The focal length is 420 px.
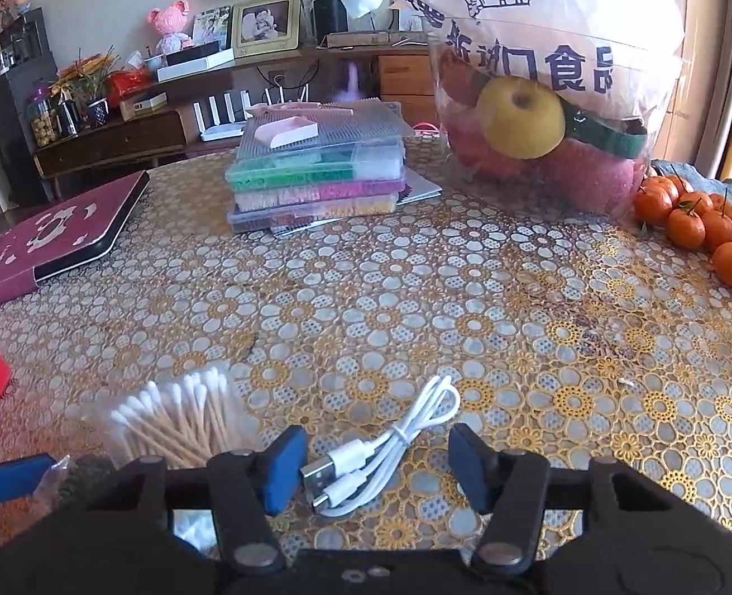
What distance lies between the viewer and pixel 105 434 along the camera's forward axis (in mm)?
142

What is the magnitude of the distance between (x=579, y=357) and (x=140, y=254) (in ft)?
1.062

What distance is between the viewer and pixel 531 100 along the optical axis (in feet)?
0.808

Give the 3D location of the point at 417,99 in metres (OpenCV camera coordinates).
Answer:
(0.170, -0.680, 1.302)

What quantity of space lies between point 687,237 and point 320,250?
0.283 metres

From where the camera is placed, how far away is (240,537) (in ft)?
0.187

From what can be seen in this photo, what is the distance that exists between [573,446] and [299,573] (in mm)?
146

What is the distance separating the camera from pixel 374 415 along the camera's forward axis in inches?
7.00

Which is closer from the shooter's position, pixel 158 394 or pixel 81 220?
pixel 158 394

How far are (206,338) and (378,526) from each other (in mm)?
143

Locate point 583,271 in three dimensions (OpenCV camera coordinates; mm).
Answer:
(142, -20, 247)

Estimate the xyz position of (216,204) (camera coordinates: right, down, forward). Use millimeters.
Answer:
(-137, -87, 360)

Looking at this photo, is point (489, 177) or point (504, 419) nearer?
point (504, 419)

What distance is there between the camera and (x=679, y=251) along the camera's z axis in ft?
0.856

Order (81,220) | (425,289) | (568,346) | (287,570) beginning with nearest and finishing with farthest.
1. (287,570)
2. (568,346)
3. (425,289)
4. (81,220)

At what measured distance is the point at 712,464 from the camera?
132 millimetres

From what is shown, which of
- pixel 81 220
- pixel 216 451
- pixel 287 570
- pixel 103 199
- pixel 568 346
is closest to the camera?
pixel 287 570

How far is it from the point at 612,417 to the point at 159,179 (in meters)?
0.493

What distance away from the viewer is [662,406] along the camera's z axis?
0.162 meters

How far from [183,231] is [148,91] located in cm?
172.2

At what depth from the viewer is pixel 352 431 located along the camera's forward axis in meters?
0.172

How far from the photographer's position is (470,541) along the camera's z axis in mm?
130

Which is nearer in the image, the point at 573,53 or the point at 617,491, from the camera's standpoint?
the point at 617,491
